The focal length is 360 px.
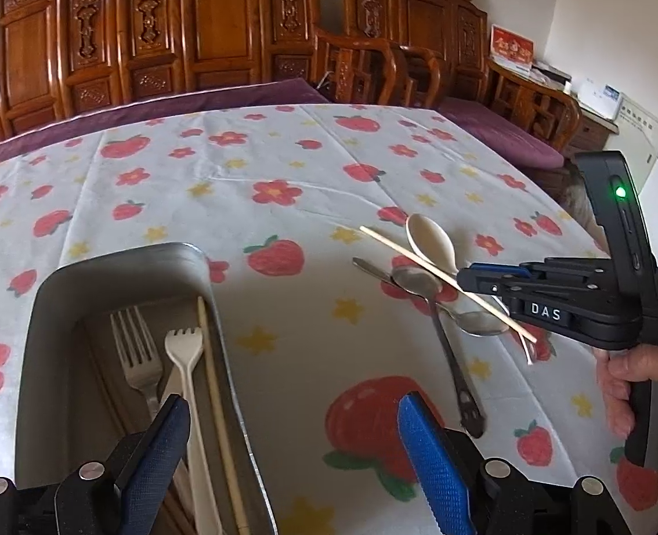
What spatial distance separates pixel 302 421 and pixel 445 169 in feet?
1.384

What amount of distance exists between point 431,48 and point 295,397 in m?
1.526

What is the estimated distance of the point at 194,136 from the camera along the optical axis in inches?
19.13

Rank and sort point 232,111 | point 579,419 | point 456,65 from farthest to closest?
point 456,65 > point 232,111 > point 579,419

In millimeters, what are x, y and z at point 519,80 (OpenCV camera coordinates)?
(806, -798, 1198)

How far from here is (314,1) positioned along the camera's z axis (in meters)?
1.035

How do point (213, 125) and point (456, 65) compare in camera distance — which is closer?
point (213, 125)

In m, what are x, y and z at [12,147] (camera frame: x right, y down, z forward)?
(-0.958, -0.416, 0.735)

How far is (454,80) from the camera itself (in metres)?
1.353

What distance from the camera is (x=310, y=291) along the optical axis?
0.924 ft

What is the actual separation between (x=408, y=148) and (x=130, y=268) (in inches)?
17.58

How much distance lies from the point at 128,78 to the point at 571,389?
1.343 meters

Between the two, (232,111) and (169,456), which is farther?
(232,111)

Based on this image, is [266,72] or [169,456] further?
[266,72]

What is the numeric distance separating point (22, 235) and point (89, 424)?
0.879ft

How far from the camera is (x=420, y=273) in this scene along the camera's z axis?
11.95 inches

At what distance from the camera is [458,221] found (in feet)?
1.286

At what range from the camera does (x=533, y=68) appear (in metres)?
1.398

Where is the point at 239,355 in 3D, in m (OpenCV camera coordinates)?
(-0.060, 0.059, 0.229)

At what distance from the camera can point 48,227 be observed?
0.306m

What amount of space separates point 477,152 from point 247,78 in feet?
2.880

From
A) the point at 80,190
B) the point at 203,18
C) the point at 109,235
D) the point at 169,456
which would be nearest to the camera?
the point at 169,456

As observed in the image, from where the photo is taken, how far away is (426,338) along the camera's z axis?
26.2 cm
